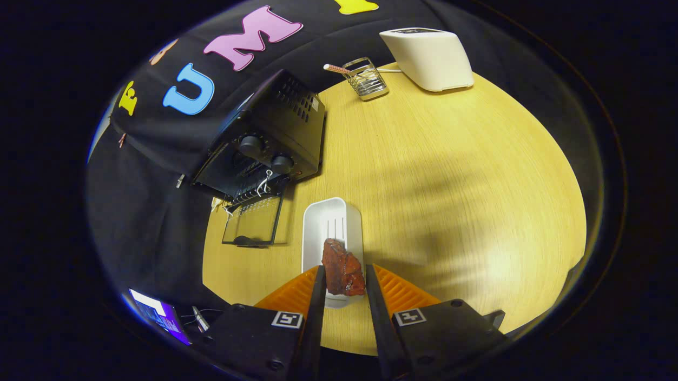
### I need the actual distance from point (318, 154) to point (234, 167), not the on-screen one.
About 12.1 inches

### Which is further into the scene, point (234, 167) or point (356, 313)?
Point (234, 167)

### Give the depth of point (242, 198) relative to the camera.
About 15.2 inches

